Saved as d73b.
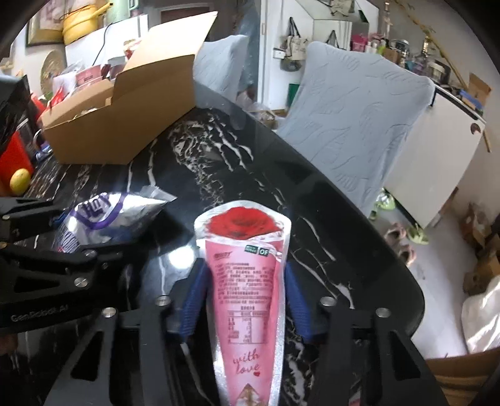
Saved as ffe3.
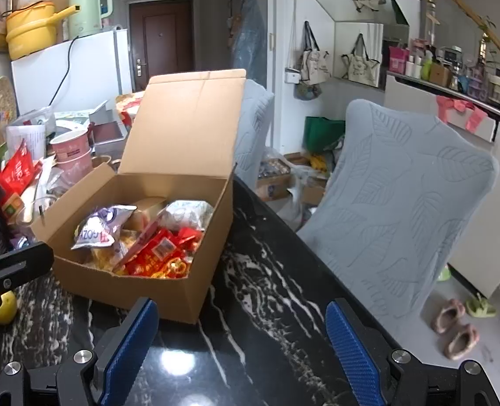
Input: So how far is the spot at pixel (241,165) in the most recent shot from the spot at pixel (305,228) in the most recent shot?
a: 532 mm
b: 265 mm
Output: b
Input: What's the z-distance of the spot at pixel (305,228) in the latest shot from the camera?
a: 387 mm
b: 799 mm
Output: b
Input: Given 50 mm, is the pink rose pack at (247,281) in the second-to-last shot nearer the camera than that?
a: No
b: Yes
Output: a
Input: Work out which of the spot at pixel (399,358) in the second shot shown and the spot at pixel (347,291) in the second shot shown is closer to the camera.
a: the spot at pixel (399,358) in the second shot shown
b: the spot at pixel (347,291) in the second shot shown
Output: a
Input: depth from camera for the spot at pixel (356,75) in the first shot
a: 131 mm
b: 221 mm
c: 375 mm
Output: c
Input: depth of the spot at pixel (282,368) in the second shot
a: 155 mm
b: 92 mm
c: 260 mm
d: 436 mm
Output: c
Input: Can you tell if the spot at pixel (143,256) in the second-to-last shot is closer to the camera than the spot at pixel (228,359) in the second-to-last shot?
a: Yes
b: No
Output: b
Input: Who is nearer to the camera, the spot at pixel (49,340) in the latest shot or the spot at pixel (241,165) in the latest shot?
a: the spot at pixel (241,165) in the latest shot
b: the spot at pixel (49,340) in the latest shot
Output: b
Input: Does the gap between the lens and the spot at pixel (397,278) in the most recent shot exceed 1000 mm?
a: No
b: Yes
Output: a
